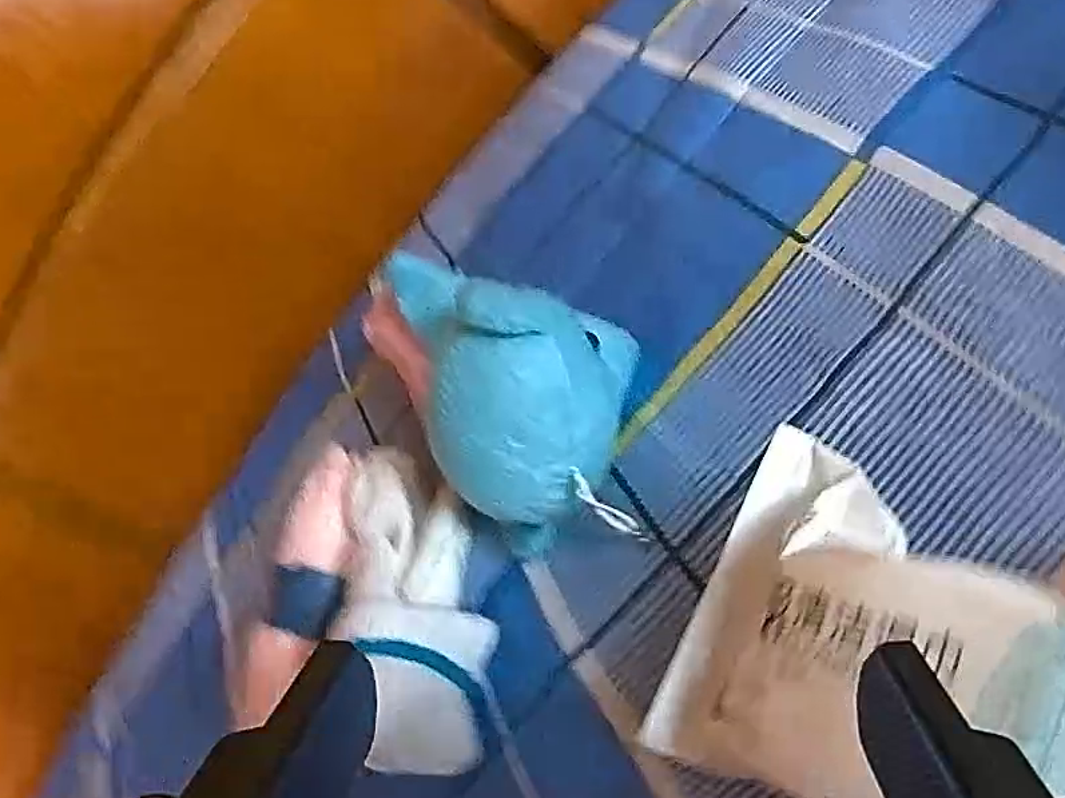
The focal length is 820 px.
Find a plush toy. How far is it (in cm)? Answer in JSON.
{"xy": [516, 382], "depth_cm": 21.8}
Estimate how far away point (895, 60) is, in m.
0.252
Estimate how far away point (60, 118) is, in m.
0.319
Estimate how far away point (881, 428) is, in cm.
20.5
